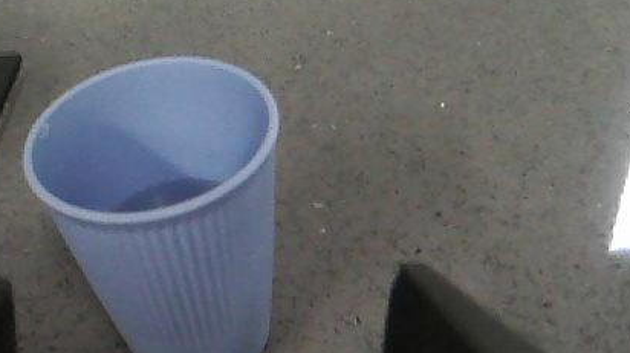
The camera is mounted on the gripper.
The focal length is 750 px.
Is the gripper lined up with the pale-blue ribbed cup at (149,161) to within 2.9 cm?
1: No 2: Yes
1: No
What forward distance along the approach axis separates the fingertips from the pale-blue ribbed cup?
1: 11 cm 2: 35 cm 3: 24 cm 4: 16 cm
4: 16 cm
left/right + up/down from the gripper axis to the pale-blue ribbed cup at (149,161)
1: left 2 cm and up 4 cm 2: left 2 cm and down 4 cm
2: left 2 cm and down 4 cm
